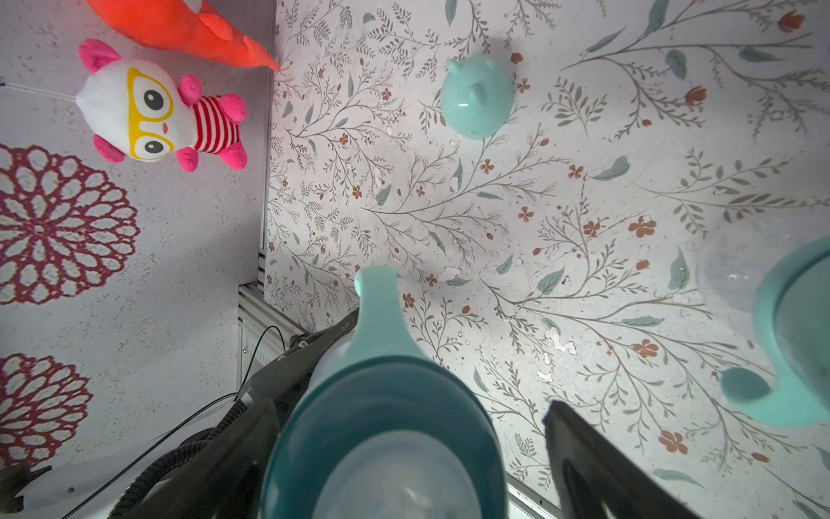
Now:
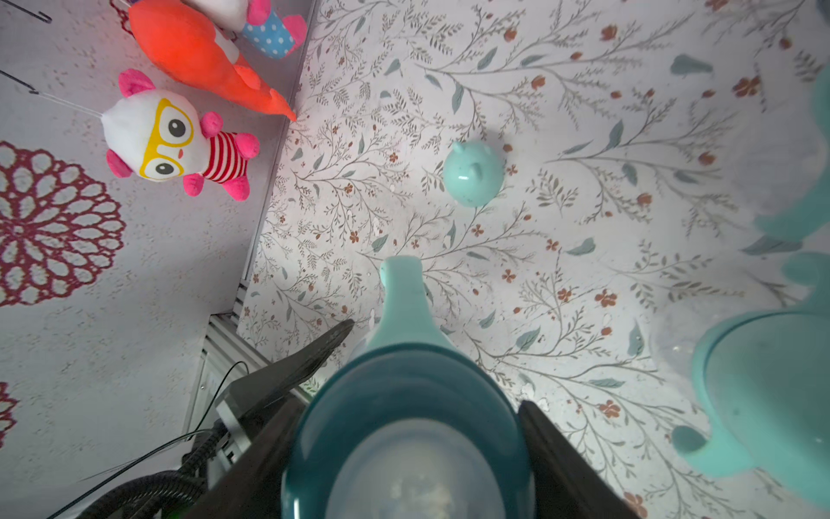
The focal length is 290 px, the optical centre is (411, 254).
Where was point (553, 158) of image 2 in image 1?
[573, 62]
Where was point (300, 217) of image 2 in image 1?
[301, 178]
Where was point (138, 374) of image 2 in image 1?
[186, 345]
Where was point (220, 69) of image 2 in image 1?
[184, 23]
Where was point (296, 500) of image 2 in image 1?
moved
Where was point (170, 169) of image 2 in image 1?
[159, 146]
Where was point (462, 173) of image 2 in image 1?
[462, 99]
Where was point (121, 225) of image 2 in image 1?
[132, 211]
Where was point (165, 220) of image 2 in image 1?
[173, 200]
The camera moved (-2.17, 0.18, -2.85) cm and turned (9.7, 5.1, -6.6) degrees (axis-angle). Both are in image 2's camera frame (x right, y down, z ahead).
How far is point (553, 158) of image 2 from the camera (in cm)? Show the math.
Match in image 1: (573, 62)
Lens distortion: small, but non-square pixels can throw off triangulation
Depth by eye ≈ 31.7 cm
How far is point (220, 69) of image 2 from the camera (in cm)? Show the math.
Match in image 1: (184, 23)
Lens distortion: small, but non-square pixels can throw off triangulation
Depth by eye ≈ 43.6 cm
